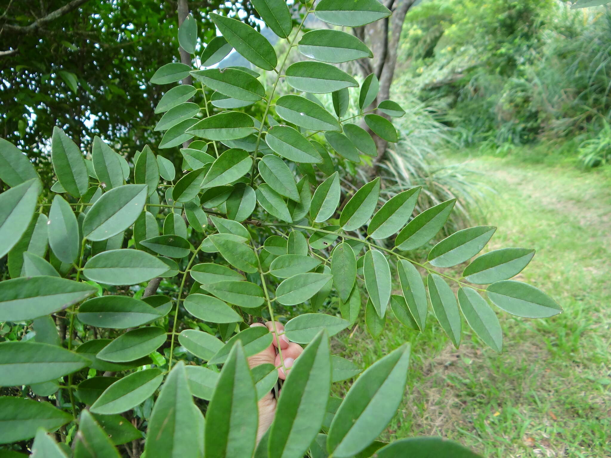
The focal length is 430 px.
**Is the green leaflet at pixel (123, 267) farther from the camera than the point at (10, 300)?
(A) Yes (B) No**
A

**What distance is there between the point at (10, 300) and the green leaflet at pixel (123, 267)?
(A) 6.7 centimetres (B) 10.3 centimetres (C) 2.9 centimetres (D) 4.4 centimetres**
A

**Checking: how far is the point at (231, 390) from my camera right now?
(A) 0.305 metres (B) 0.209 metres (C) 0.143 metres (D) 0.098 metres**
B

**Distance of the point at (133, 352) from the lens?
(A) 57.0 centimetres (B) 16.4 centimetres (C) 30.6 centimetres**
C

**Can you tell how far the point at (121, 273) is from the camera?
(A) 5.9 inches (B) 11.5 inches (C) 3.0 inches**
B

